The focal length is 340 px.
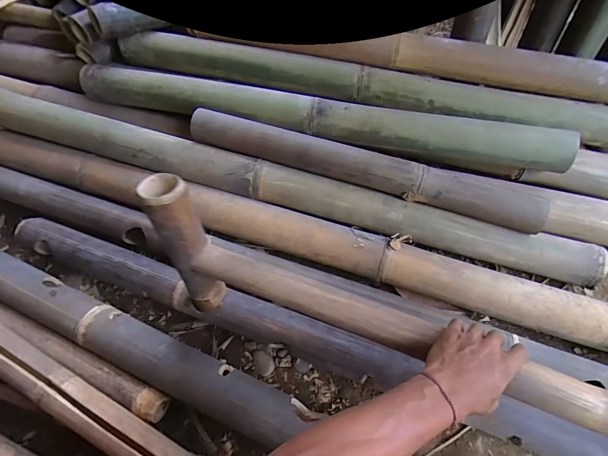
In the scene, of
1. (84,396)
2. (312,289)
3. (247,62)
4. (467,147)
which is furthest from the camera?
(247,62)

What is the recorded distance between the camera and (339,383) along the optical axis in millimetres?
593

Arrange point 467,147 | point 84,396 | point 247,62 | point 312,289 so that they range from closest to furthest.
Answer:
point 312,289 < point 84,396 < point 467,147 < point 247,62

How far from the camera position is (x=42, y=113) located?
2.403ft

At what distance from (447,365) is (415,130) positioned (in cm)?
42.9

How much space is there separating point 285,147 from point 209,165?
153 mm

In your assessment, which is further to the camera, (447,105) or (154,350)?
(447,105)

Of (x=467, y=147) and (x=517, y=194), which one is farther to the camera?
(x=467, y=147)

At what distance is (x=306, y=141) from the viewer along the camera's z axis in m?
0.631

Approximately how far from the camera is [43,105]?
732 mm

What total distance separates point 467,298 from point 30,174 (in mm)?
896

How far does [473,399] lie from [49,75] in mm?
1120

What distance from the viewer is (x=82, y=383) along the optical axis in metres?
0.556

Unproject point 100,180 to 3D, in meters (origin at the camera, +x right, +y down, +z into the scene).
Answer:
(-0.413, -0.097, 0.725)

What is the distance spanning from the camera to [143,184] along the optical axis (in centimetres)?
43.0

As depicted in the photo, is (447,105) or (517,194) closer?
(517,194)

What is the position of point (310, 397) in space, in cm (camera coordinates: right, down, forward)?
(1.4, 29.2, 58.6)

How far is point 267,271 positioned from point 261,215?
18.8 cm

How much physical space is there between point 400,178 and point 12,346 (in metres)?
0.694

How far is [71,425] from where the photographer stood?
1.705ft

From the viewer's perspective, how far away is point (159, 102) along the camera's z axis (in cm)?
73.9

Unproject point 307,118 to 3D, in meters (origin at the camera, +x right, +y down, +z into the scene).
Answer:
(0.009, -0.212, 0.659)

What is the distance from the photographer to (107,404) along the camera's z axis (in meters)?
0.537
